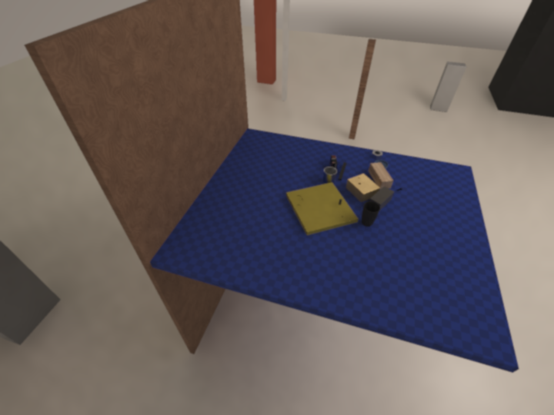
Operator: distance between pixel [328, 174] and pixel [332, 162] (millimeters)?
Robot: Approx. 92 mm.
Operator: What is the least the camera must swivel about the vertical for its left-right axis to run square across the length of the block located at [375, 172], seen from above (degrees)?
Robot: Approx. 10 degrees.
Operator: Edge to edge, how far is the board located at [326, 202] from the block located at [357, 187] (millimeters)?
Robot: Approx. 44 mm.
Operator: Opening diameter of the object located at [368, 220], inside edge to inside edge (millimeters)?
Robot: Approx. 46 mm.
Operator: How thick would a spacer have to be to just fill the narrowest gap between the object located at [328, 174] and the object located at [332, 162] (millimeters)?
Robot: Approx. 39 mm.
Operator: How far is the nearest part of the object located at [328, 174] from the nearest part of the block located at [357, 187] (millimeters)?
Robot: Approx. 45 mm.
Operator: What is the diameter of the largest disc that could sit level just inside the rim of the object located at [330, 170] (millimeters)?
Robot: Approx. 44 mm.
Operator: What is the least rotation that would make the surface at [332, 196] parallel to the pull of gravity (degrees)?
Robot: Approx. 90 degrees.
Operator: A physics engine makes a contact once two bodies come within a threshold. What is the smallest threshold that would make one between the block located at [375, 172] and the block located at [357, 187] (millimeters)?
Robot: Approx. 30 mm.
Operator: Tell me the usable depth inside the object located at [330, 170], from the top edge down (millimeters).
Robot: Approx. 44 mm.
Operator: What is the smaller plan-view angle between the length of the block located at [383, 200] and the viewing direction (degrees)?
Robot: Approx. 44 degrees.
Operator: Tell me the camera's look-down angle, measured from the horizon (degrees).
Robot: Approx. 45 degrees.
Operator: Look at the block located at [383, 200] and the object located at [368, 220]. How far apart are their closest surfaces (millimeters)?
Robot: Approx. 42 mm.
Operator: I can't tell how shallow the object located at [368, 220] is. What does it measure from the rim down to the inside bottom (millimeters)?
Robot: Approx. 67 mm.
